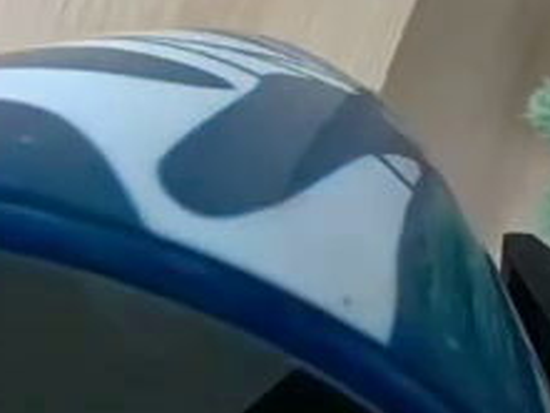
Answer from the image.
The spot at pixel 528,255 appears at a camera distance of 9.5 cm.
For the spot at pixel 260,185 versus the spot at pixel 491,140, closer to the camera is the spot at pixel 260,185.
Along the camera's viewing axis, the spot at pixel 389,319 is 6.2 cm out.
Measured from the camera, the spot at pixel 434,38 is 28.3 cm away.
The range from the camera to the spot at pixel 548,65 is 27.8 cm.
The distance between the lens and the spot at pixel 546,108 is 21.1 cm.
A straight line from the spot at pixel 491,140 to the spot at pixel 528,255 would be 20.3 cm long.
